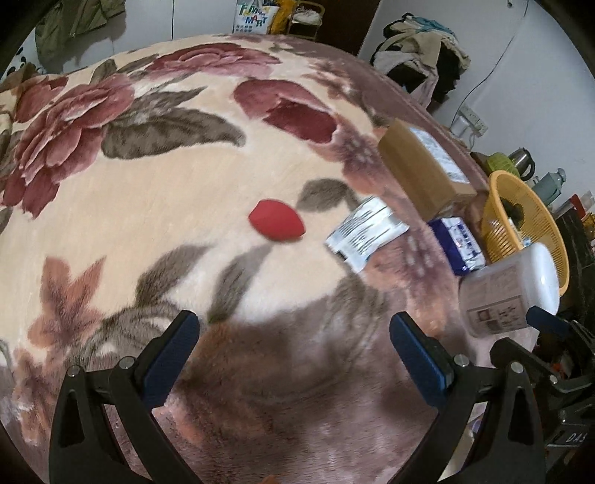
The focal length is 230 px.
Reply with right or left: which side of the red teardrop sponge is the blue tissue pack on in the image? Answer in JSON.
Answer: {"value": "right"}
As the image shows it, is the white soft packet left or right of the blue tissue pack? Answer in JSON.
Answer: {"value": "left"}
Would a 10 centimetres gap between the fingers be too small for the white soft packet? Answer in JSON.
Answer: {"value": false}
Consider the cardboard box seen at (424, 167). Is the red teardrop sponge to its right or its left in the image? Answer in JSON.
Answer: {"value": "left"}
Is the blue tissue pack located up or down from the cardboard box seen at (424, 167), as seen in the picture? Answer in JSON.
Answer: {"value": "down"}
